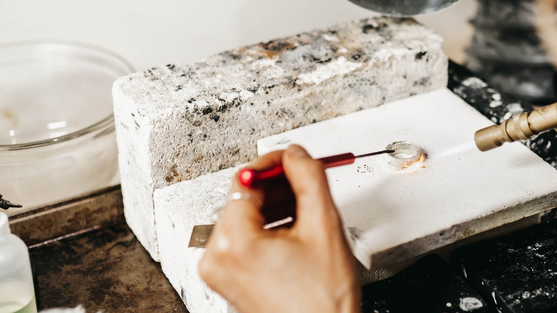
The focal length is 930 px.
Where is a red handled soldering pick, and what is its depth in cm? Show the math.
Location: (278, 171)
Endpoints: (238, 179), (394, 151)
Apparent span = √((394 − 238)² + (179 − 151)²) = 158 px
Real span ≈ 7.9 cm
Distance from the camera = focal length × real span / apparent span = 930 × 7.9 / 158 = 46.5 cm
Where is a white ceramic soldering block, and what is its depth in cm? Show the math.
Location: (258, 101)
Endpoints: (120, 153), (435, 34)
Apparent span = √((435 − 120)² + (153 − 34)²) = 337 px
Real span ≈ 21.5 cm
Distance from the camera = focal length × real span / apparent span = 930 × 21.5 / 337 = 59.3 cm
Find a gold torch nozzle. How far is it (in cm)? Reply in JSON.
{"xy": [527, 124], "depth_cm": 50.6}
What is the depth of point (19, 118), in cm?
69.8
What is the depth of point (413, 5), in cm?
56.9
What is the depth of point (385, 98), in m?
0.631
